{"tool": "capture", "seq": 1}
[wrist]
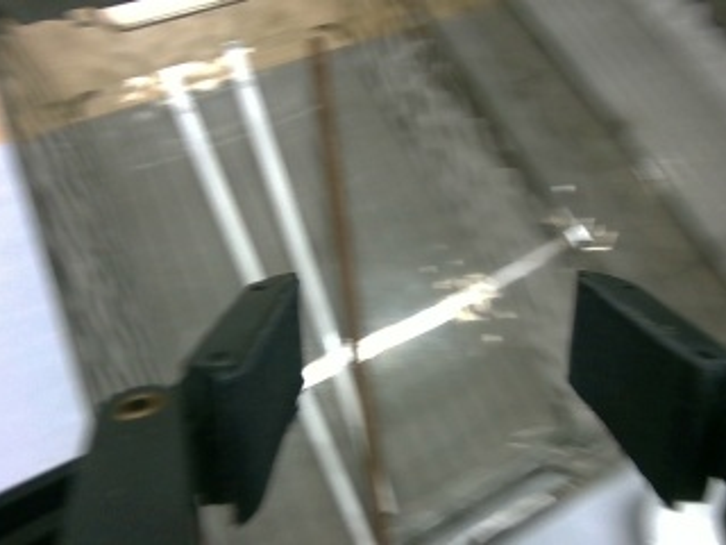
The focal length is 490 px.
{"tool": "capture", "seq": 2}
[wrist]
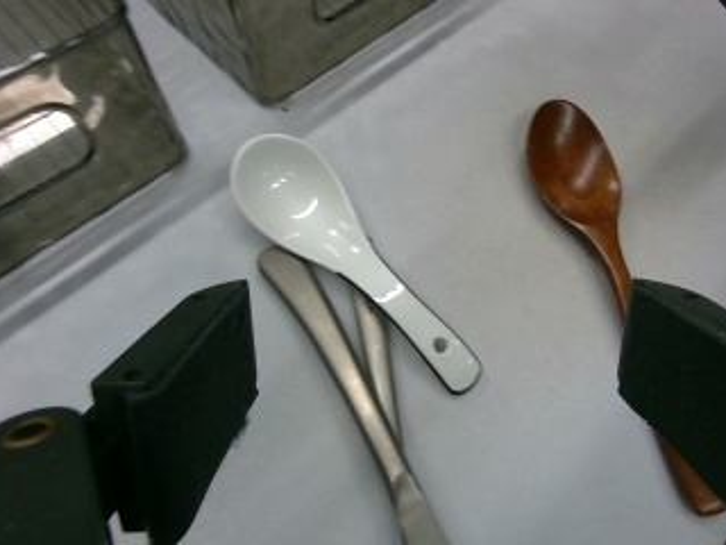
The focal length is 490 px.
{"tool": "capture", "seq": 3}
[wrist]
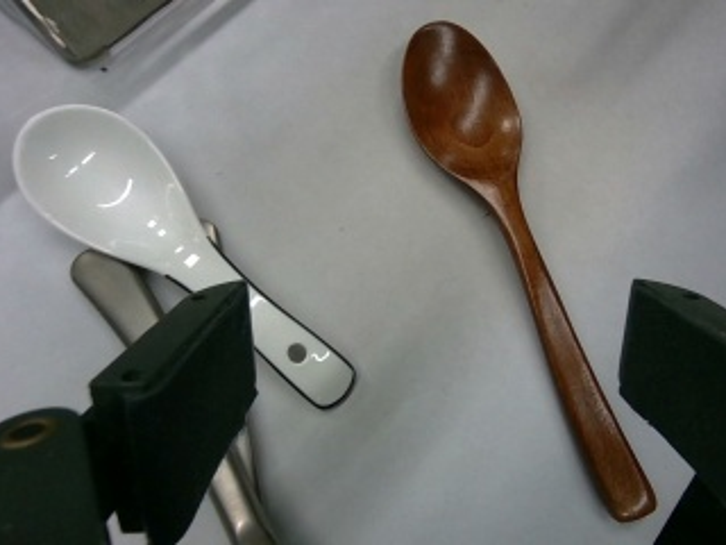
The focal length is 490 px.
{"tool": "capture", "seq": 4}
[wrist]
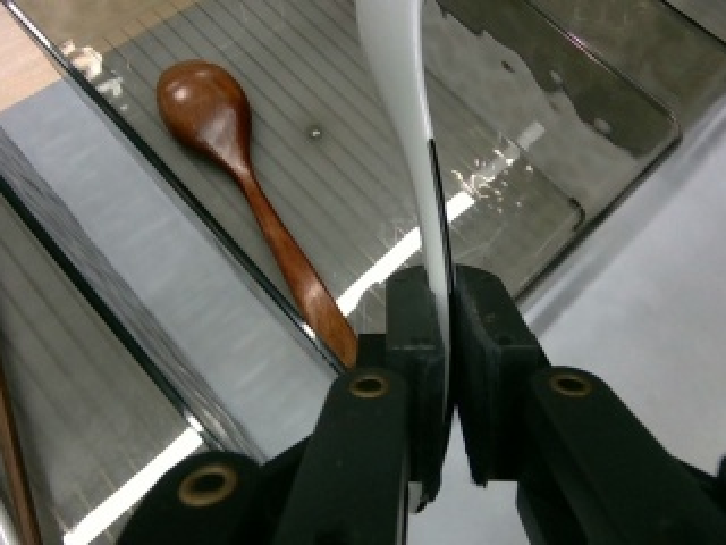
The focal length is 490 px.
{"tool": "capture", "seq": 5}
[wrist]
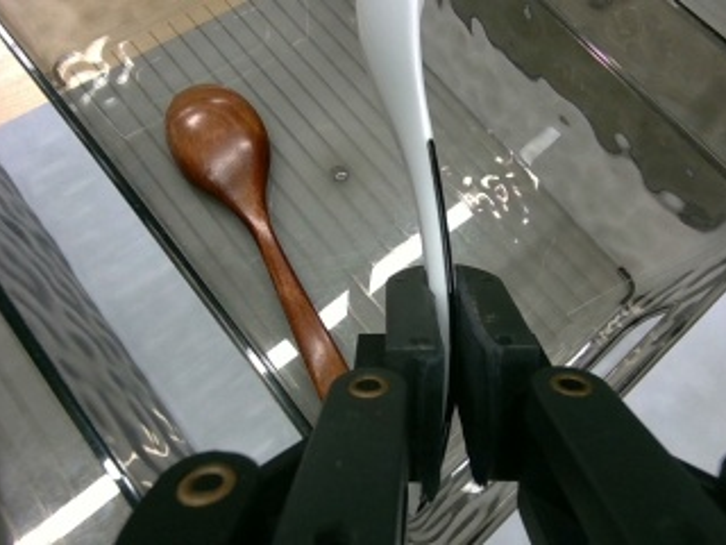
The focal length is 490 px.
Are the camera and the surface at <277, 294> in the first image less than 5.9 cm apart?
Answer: no
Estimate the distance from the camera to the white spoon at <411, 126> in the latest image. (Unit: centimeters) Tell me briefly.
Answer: Somewhere near 9.6 cm.
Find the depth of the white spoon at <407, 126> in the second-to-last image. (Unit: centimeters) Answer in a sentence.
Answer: I'd say 9.6 cm.
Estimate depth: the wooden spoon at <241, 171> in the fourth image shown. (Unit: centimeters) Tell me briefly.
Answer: Roughly 24.2 cm from the viewpoint.
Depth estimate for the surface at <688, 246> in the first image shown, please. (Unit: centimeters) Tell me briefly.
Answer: 24.1 cm, roughly.
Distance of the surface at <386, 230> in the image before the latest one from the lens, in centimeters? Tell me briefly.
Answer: Around 23.8 cm.
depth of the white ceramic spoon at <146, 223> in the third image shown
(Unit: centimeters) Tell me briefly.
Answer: Roughly 17.1 cm from the viewpoint.
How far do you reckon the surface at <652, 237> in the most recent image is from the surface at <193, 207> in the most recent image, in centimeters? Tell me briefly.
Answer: Around 19.5 cm, point to point.
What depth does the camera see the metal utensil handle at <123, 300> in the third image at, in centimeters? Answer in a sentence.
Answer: It's 16.7 cm away.
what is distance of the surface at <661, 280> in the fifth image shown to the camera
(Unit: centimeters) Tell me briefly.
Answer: Somewhere near 20.2 cm.
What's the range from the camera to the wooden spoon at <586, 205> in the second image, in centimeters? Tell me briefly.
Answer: Somewhere near 21.0 cm.
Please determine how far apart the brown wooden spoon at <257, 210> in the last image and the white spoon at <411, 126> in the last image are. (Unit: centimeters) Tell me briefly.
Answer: roughly 13.1 cm
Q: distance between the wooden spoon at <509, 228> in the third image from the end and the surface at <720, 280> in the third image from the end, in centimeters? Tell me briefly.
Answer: Around 8.3 cm.
